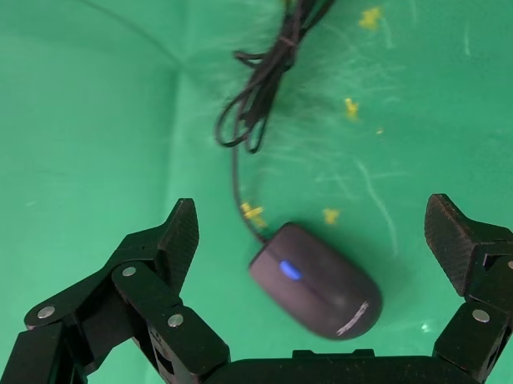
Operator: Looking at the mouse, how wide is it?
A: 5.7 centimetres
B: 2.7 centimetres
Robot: A: 5.7 centimetres
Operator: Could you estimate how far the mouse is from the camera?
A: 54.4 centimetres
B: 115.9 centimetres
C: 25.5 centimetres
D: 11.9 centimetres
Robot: C: 25.5 centimetres
